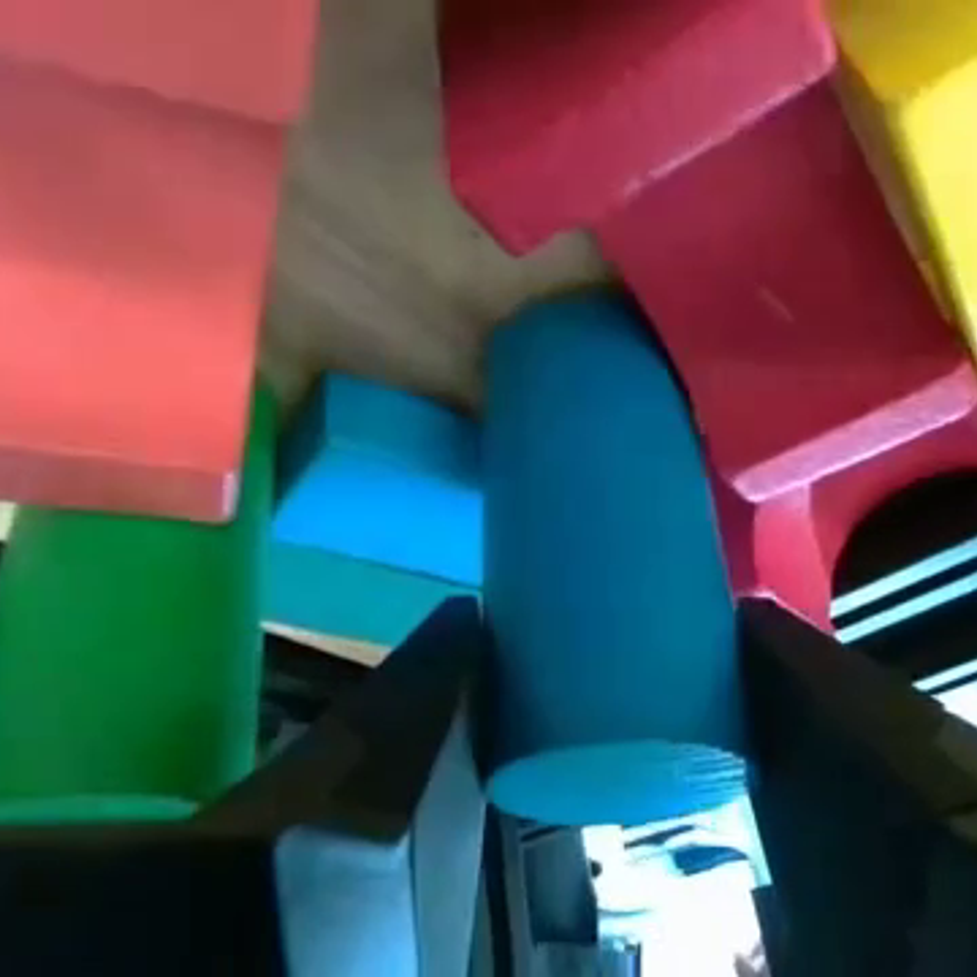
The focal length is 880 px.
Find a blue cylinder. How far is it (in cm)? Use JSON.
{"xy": [606, 584], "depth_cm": 8.7}
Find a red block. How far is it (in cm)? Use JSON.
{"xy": [112, 180], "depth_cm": 7.8}
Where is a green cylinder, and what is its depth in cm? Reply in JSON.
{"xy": [112, 696], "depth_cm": 8.4}
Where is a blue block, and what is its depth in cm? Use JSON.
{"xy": [378, 457], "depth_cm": 12.1}
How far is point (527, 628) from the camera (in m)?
0.088
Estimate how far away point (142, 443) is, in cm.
8.7
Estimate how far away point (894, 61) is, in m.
0.068
